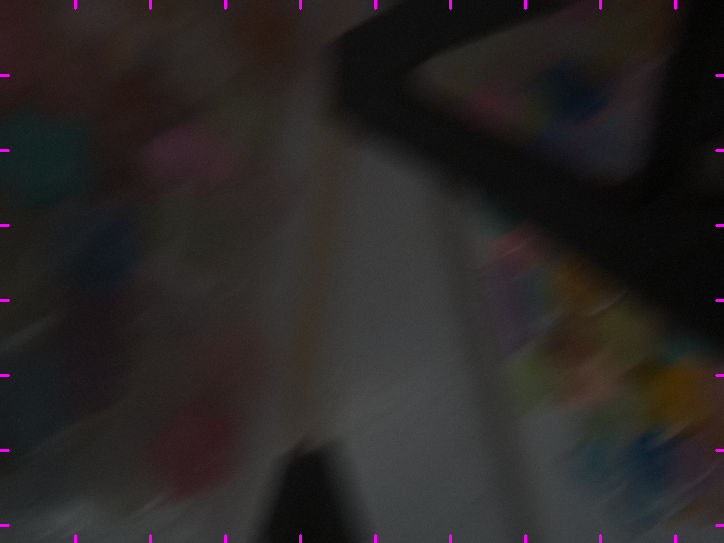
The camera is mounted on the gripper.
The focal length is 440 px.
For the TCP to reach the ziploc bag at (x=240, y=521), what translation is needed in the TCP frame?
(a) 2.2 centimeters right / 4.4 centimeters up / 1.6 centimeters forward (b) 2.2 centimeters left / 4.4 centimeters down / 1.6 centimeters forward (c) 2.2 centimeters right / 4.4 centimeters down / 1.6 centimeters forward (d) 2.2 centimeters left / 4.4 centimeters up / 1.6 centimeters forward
(b)

